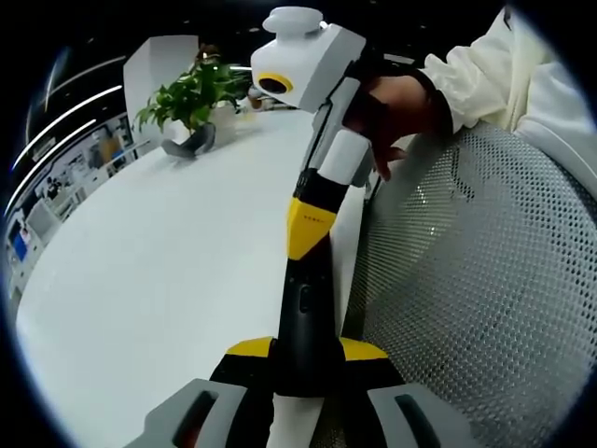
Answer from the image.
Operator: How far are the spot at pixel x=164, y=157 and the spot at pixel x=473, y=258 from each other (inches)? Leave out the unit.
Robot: 33.2
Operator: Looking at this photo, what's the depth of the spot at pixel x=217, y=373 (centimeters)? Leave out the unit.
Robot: 6.1
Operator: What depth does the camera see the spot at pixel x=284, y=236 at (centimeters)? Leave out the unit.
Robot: 20.3
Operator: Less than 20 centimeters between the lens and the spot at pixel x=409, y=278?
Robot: Yep
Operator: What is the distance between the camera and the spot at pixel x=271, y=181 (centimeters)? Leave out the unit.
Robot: 29.9
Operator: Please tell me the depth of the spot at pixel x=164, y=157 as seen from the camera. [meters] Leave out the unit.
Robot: 0.542
